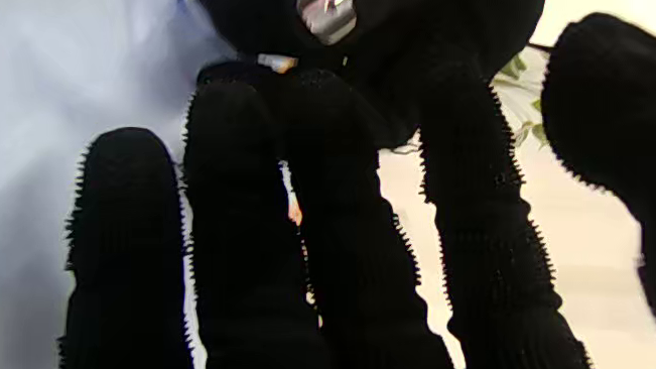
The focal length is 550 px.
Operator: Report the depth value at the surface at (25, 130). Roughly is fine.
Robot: 8in
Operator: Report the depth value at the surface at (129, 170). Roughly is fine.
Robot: 4in
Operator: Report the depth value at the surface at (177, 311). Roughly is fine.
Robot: 4in
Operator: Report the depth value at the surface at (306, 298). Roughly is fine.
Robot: 4in
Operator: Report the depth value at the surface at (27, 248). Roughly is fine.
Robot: 9in
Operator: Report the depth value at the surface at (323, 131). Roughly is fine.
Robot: 4in
